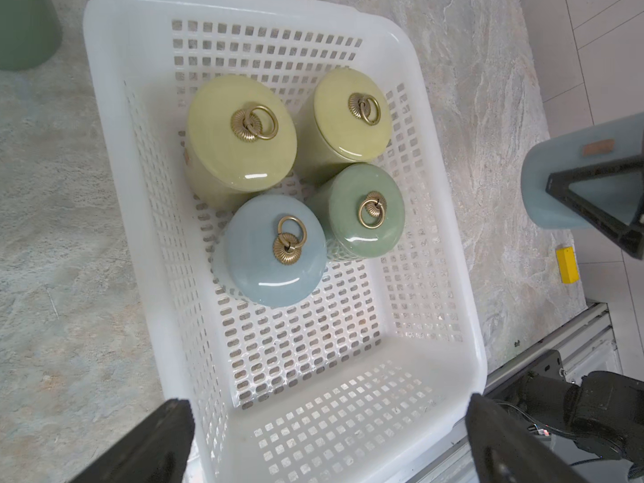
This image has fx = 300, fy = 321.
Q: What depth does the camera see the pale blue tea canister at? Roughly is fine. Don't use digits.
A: two hundred fifty-three millimetres
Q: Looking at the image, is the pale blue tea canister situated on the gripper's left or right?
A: right
